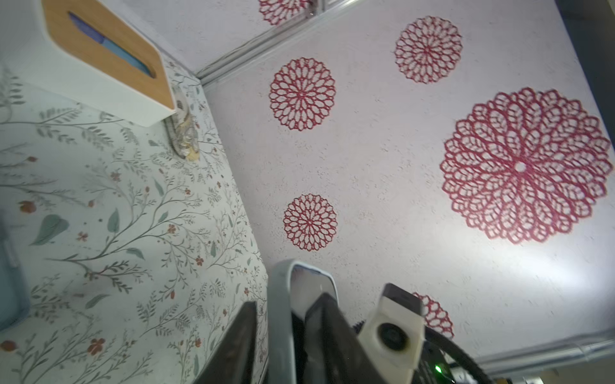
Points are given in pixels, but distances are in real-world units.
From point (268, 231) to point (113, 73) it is 0.525 metres.
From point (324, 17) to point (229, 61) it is 0.308 metres.
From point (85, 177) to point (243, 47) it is 0.568 metres.
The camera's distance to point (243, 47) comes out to 0.651 metres.
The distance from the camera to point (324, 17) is 0.630 metres.
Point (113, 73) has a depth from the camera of 0.266 metres.
